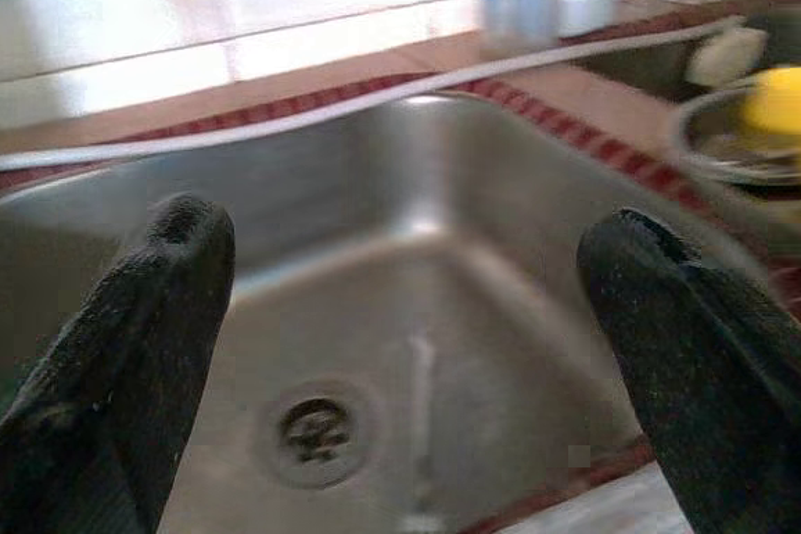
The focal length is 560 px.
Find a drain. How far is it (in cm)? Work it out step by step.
Position in the image: (318, 430)
Opposite edges: (258, 434), (369, 434)
Span in pixels = 369 - 258 = 111 px
Physical span: about 7.1 cm
Depth = focal length * physical span / span in pixels = 560 * 7.1 / 111 = 35.8 cm
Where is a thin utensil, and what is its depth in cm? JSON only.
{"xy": [419, 395], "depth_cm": 37.5}
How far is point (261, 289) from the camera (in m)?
0.453
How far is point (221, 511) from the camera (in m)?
0.319
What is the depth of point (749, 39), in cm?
54.7
